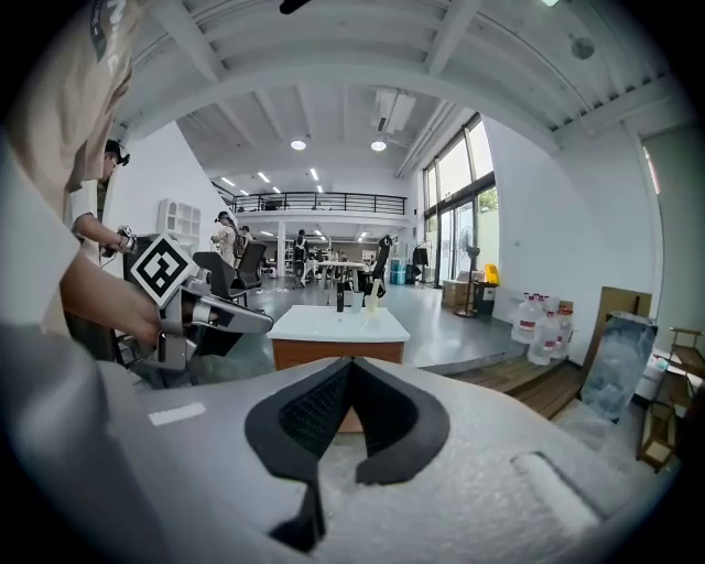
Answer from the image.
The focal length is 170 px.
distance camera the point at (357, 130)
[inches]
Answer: 191.4
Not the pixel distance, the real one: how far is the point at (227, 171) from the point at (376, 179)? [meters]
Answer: 6.443
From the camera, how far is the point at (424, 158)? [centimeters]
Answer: 488.9
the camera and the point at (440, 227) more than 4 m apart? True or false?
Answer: True.
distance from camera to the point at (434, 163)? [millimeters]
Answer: 4826
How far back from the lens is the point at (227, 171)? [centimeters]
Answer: 539.4
